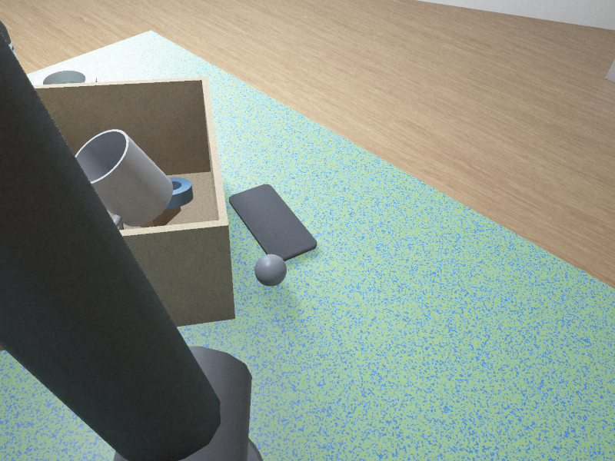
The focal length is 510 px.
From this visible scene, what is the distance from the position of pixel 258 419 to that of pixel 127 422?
29.1cm

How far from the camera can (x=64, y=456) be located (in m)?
0.524

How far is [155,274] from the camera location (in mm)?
561

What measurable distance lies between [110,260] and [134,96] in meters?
0.547

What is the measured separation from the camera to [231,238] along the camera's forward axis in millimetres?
747

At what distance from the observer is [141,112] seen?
0.740 metres

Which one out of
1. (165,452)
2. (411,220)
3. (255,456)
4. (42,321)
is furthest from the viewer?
(411,220)

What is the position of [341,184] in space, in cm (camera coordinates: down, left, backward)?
(-7.7, -5.6, -84.6)

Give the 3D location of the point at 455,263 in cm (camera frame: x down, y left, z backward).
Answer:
(4.8, -21.3, -73.9)

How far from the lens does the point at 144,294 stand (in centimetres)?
26.7

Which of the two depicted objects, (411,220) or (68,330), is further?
(411,220)

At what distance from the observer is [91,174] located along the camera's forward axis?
61.4cm

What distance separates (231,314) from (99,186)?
219mm

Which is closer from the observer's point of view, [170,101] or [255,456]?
[255,456]

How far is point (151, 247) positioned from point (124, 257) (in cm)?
28.9

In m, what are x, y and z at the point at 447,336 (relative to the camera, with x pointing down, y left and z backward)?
(0.135, -0.177, -0.652)

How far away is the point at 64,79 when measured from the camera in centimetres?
100.5

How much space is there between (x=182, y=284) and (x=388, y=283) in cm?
28.2

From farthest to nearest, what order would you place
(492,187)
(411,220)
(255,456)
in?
(492,187)
(411,220)
(255,456)

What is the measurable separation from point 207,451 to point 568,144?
2.525 meters

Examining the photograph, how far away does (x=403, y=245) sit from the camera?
0.758 meters

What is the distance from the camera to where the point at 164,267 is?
556 millimetres

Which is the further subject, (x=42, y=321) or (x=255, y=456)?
(x=255, y=456)
